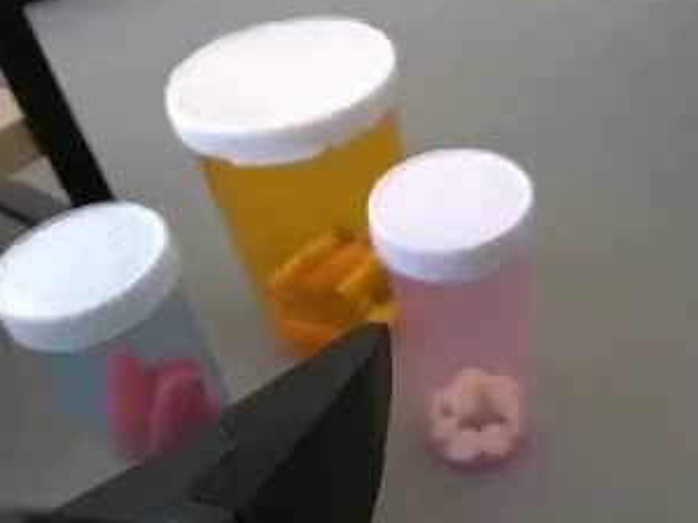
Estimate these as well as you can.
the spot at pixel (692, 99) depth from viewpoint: 9.3 inches
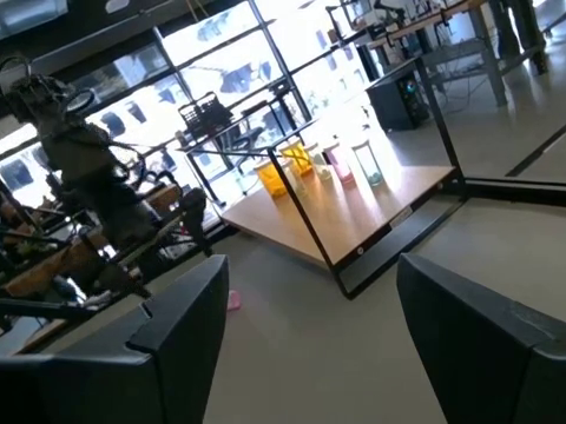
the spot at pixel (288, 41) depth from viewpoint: 133.7 inches
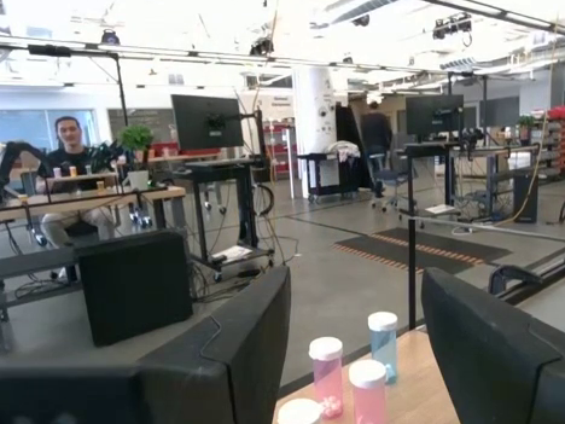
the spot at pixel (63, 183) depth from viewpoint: 96.3 inches
